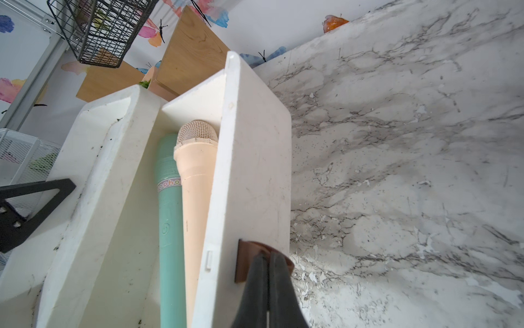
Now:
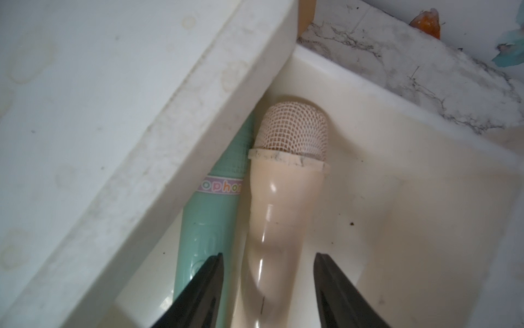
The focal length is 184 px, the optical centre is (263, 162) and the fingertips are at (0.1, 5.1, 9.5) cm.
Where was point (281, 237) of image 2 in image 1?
[187, 185]
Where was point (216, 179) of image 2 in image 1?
[164, 181]
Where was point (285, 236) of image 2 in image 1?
[189, 183]
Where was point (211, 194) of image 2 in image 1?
[164, 189]
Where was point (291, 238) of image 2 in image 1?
[191, 182]
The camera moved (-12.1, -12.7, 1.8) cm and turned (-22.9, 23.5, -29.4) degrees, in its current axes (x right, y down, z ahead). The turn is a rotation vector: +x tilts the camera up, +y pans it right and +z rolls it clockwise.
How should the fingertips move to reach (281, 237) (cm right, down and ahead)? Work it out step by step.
Match in image 1: (187, 185)
Lens distortion: small
Corrected for the turn = (187, 185) rotated by (22.9, -23.5, 29.4) degrees = (83, 22)
Parallax in y = 22 - 237 = -215 px
Pixels from centre = 22 - 162 = -140 px
Depth = (focal length * move down - pixels from centre * move ahead) / parallax = (184 * (-12.7) - (-140) * 1.8) / (-215) = (-2336.8 - (-252)) / (-215) = -2084.8 / (-215) = 9.7 cm
Right of the camera ~ 1.0 cm
Down from the camera ~ 3.7 cm
From the fingertips = (right, down, depth) - fingertips = (1.0, 3.7, 9.7) - (0.1, 5.1, 9.5) = (0.9, -1.4, 0.2) cm
Would closing now pinch that exact spot? maybe
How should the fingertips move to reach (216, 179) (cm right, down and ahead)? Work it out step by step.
Match in image 1: (164, 181)
Lens distortion: small
Corrected for the turn = (164, 181) rotated by (22.9, -23.5, 29.4) degrees = (38, -12)
Parallax in y = -12 - 179 = -191 px
Pixels from centre = -12 - 162 = -174 px
Depth = (focal length * move down - pixels from centre * move ahead) / parallax = (184 * (-12.7) - (-174) * 1.8) / (-191) = (-2336.8 - (-313.2)) / (-191) = -2023.6 / (-191) = 10.6 cm
Right of the camera = (x - centre x) * depth / focal length = (216 - 263) * 10.6 / 184 = -2.7 cm
Down from the camera = (y - centre y) * depth / focal length = (179 - 162) * 10.6 / 184 = 1.0 cm
From the fingertips = (right, down, depth) - fingertips = (-2.7, 1.0, 10.6) - (0.1, 5.1, 9.5) = (-2.8, -4.1, 1.1) cm
Would closing now pinch that exact spot? no
